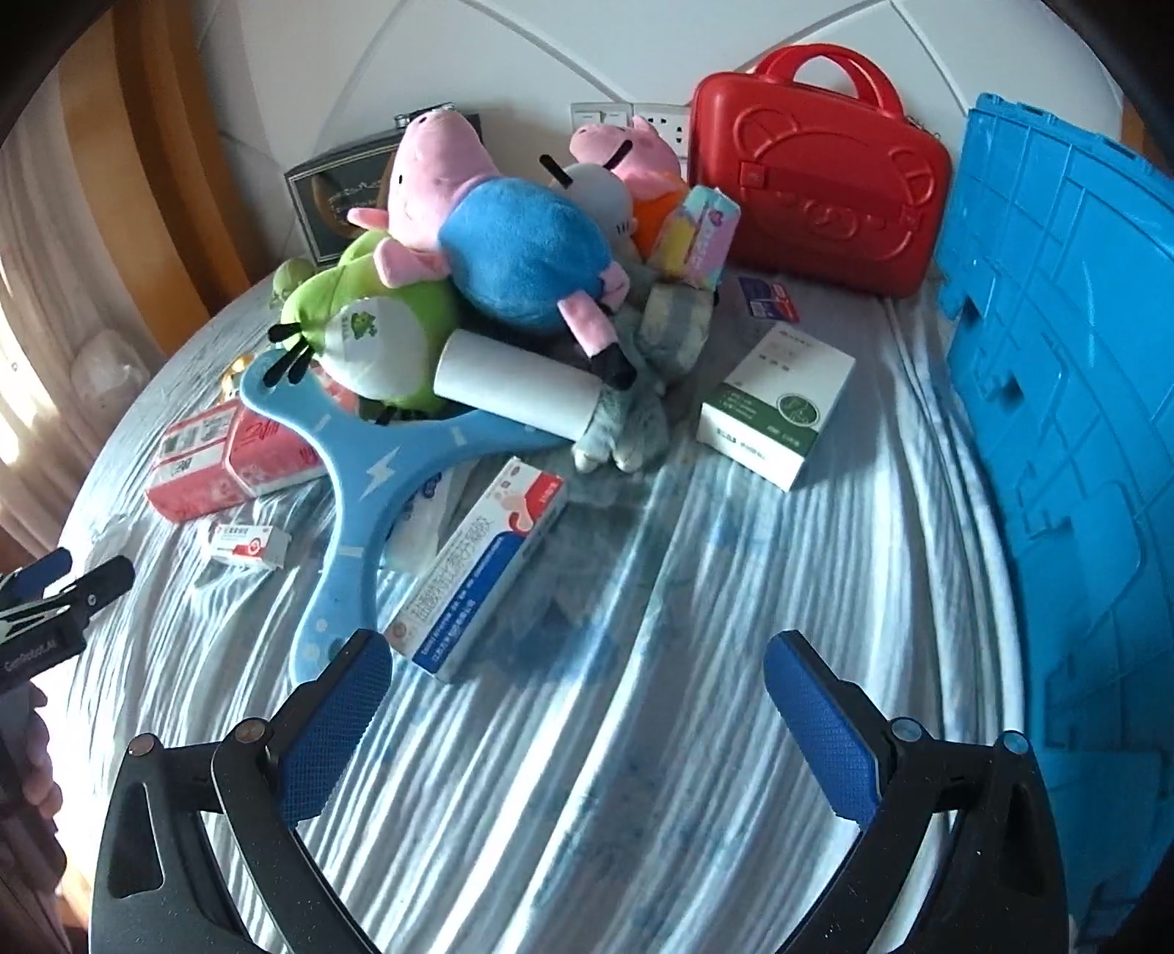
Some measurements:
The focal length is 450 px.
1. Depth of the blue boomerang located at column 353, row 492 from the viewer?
25.1 centimetres
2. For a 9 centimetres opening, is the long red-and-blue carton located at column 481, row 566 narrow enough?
Yes
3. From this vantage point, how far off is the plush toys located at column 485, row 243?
23.0 centimetres
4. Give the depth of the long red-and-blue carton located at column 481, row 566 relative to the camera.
23.6 centimetres
